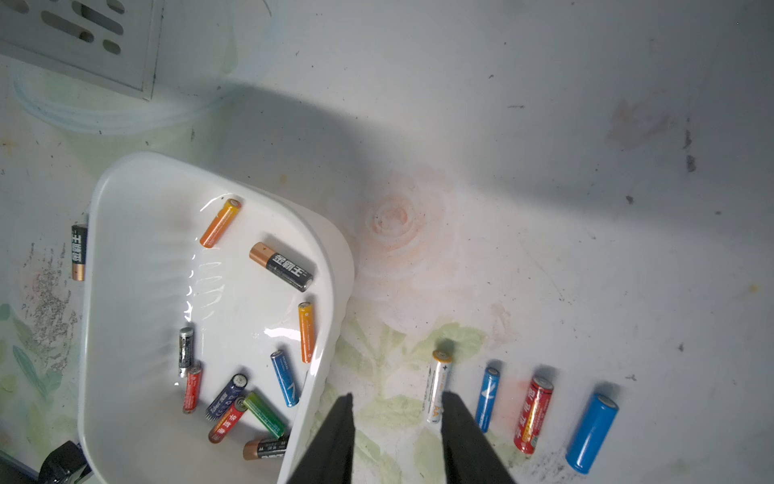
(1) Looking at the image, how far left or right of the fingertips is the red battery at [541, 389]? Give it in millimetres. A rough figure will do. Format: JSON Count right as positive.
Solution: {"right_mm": 100}
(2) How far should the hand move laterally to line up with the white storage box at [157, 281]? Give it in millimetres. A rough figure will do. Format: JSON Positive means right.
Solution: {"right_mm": -187}
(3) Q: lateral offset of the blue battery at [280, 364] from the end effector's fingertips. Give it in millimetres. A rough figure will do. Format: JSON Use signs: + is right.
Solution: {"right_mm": -91}
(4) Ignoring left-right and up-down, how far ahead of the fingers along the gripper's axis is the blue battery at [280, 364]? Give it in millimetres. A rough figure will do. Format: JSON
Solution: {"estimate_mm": 98}
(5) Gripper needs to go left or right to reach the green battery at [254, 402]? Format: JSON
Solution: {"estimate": "left"}
